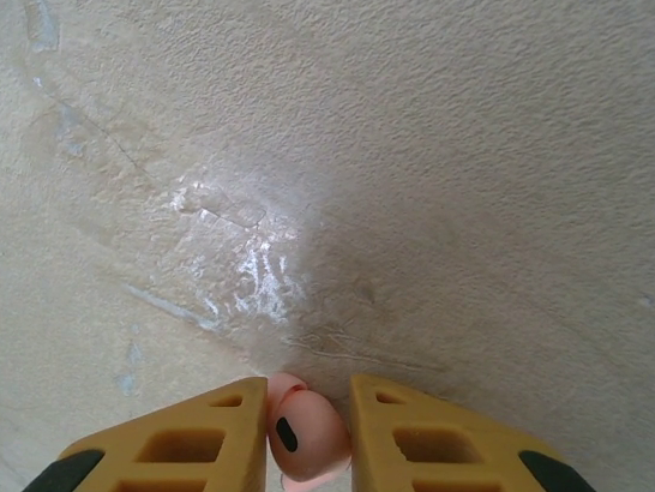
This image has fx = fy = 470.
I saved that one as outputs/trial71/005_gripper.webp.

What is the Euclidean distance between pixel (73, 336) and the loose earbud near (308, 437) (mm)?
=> Roughly 75 millimetres.
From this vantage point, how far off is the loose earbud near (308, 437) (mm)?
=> Roughly 87 millimetres.
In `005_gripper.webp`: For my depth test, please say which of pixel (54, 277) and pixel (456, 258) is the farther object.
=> Pixel (54, 277).
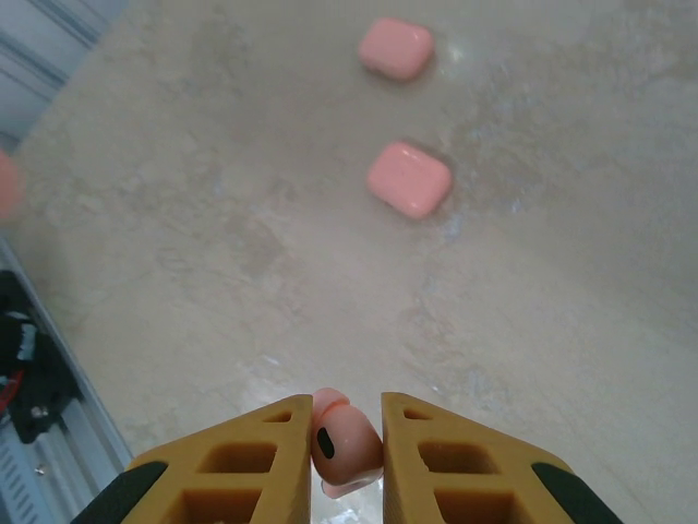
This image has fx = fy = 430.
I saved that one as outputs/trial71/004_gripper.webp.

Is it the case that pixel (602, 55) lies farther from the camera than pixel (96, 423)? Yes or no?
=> No.
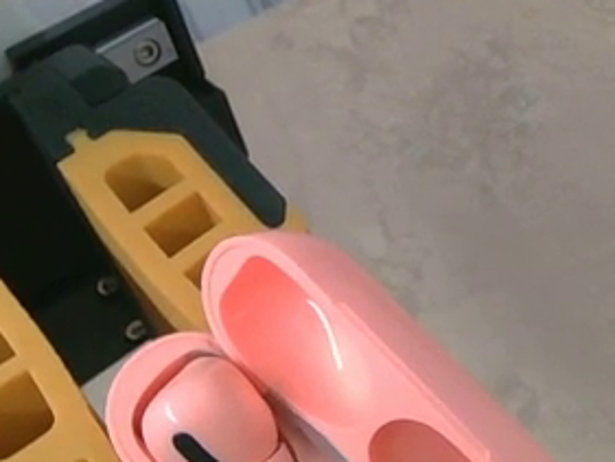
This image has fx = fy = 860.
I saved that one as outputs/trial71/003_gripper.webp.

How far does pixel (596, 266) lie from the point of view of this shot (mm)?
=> Roughly 441 millimetres.
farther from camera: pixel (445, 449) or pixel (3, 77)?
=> Pixel (3, 77).
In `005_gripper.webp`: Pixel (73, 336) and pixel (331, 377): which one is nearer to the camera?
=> Pixel (331, 377).
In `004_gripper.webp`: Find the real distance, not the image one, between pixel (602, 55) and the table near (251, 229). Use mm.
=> Roughly 295 millimetres.
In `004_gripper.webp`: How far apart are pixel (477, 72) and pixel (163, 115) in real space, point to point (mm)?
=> Roughly 327 millimetres.
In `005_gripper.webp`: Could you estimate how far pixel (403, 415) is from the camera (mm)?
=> Roughly 76 millimetres.
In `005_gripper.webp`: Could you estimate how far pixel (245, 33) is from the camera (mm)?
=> Roughly 75 millimetres.
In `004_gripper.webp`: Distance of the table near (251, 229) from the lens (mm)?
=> Roughly 372 millimetres.
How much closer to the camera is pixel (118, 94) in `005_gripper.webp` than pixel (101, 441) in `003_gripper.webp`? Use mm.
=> 32 millimetres.
